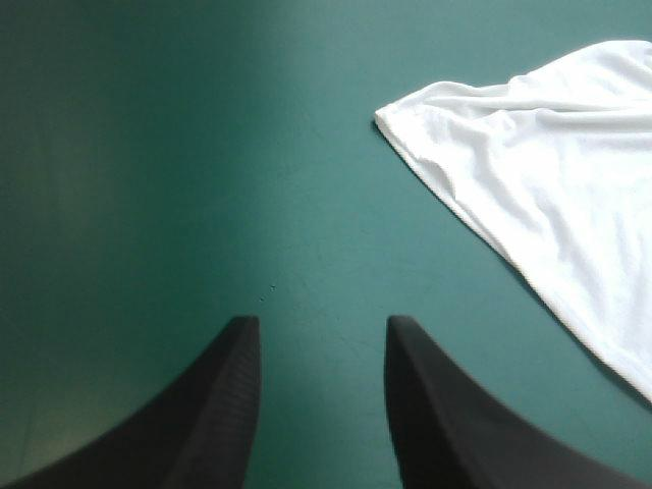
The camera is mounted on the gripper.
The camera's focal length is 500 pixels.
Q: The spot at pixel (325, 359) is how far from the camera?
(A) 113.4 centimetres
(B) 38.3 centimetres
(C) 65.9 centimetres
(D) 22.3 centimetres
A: (B)
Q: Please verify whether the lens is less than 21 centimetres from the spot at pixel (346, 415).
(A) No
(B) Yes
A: (A)
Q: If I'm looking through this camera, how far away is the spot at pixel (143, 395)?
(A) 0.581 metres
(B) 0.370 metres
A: (B)
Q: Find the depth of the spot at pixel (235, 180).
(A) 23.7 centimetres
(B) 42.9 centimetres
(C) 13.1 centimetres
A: (B)
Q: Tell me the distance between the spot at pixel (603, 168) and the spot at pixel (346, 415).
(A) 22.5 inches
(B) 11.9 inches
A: (B)
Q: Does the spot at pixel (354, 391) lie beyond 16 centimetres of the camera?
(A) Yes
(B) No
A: (A)
